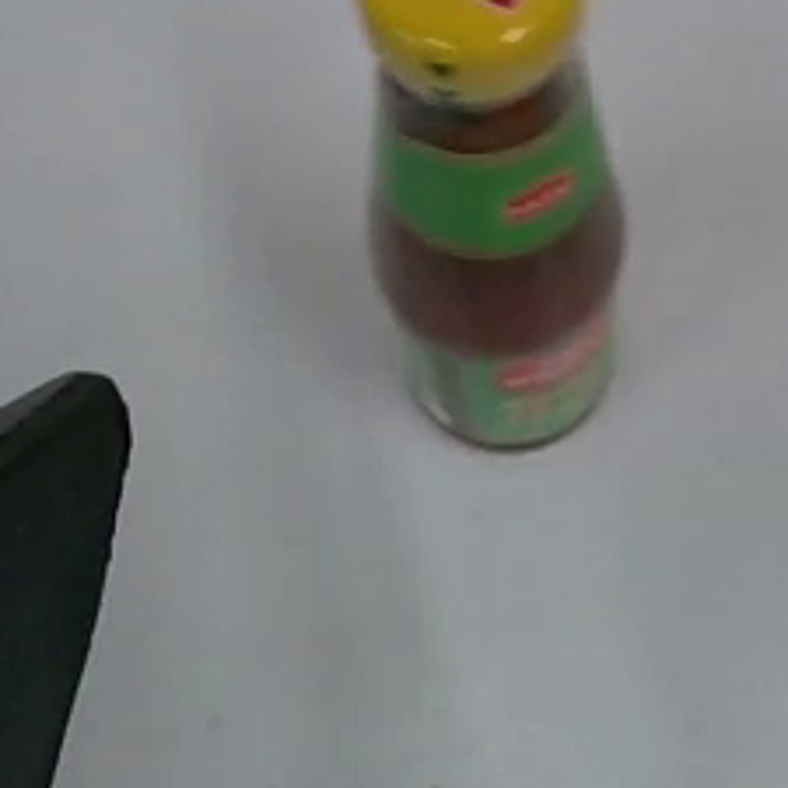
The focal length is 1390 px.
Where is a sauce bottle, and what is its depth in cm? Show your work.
Position in the image: (495, 218)
Edge pixels: (375, 167), (602, 155)
Span in the image = √((602 - 375)² + (167 - 155)²) = 227 px
True span ≈ 3.9 cm
Depth = focal length · true span / span in the image = 1390 · 3.9 / 227 = 23.9 cm
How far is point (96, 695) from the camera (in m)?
0.334
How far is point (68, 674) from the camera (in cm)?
13.2
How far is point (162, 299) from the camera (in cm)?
37.5
